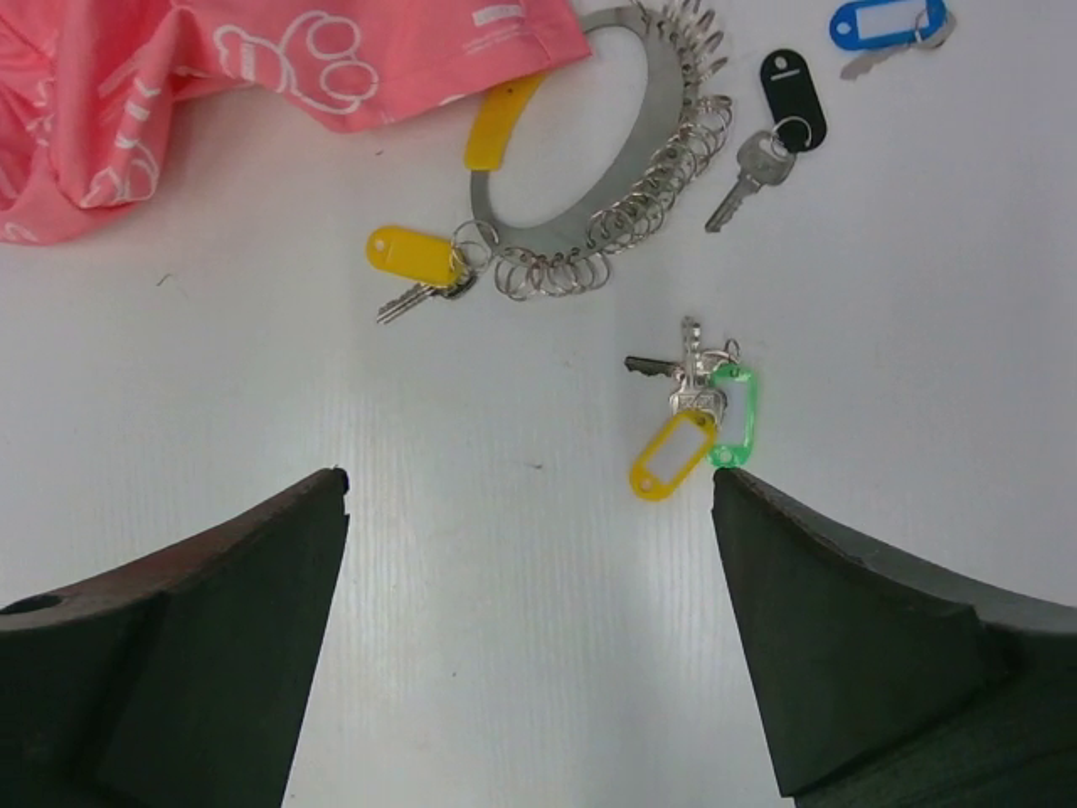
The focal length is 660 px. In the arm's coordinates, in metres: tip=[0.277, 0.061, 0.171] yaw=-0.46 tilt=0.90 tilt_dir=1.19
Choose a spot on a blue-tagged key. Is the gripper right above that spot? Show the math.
Blue-tagged key: at (865, 24)
Where the gripper would land: (566, 445)
Error right in the picture: about 0.136 m
Error up in the picture: about 0.191 m
Picture right, in the arm's axes = (cos(yaw), sin(yaw)) = (cos(-0.46), sin(-0.46)) = (0.896, -0.444)
Picture up, in the arm's axes = (-sin(yaw), cos(yaw)) = (0.444, 0.896)
Move = error right * picture right + error up * picture up = 0.136 * (0.896, -0.444) + 0.191 * (0.444, 0.896) = (0.207, 0.111) m
Target = tip + move = (0.277, 0.061) + (0.207, 0.111) = (0.484, 0.172) m
Length of the move = sqrt(0.207^2 + 0.111^2) = 0.235 m
Lined up (within 0.02 m)? 0.235 >= 0.02, so no
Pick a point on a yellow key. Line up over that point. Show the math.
Yellow key: at (685, 438)
Where the gripper would land: (566, 445)
Error right in the picture: about 0.056 m
Error up in the picture: about 0.003 m
Picture right, in the arm's axes = (cos(yaw), sin(yaw)) = (cos(-0.46), sin(-0.46)) = (0.896, -0.444)
Picture up, in the arm's axes = (-sin(yaw), cos(yaw)) = (0.444, 0.896)
Move = error right * picture right + error up * picture up = 0.056 * (0.896, -0.444) + 0.003 * (0.444, 0.896) = (0.052, -0.022) m
Target = tip + move = (0.277, 0.061) + (0.052, -0.022) = (0.329, 0.039) m
Length of the move = sqrt(0.052^2 + (-0.022)^2) = 0.056 m
Already lined up (within 0.02 m)? 0.056 >= 0.02, so no
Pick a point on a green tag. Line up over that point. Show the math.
Green tag: at (734, 379)
Where the gripper would land: (566, 445)
Error right in the picture: about 0.077 m
Error up in the picture: about 0.031 m
Picture right, in the arm's axes = (cos(yaw), sin(yaw)) = (cos(-0.46), sin(-0.46)) = (0.896, -0.444)
Picture up, in the arm's axes = (-sin(yaw), cos(yaw)) = (0.444, 0.896)
Move = error right * picture right + error up * picture up = 0.077 * (0.896, -0.444) + 0.031 * (0.444, 0.896) = (0.083, -0.006) m
Target = tip + move = (0.277, 0.061) + (0.083, -0.006) = (0.360, 0.055) m
Length of the move = sqrt(0.083^2 + (-0.006)^2) = 0.083 m
Already lined up (within 0.02 m)? 0.083 >= 0.02, so no
